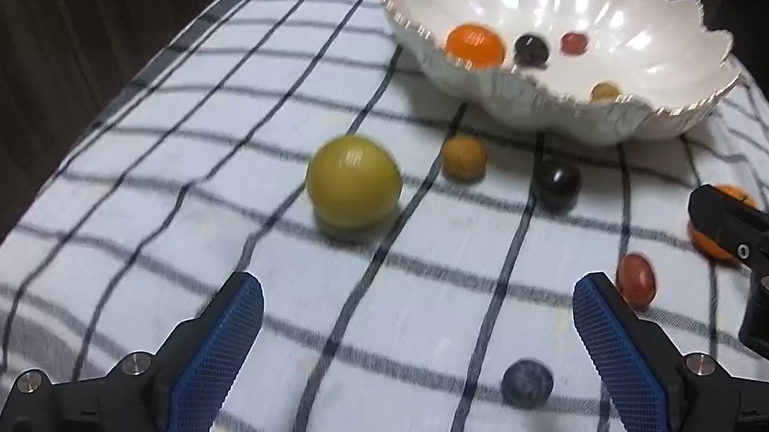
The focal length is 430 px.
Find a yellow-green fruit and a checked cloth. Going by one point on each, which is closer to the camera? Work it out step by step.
Yellow-green fruit: pixel (353, 182), depth: about 19.3 cm
Checked cloth: pixel (158, 187), depth: about 23.0 cm
Depths: 19.3 < 23.0
Answer: yellow-green fruit
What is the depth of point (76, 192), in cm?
21.9
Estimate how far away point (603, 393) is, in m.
0.158
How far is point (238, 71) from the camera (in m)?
0.316
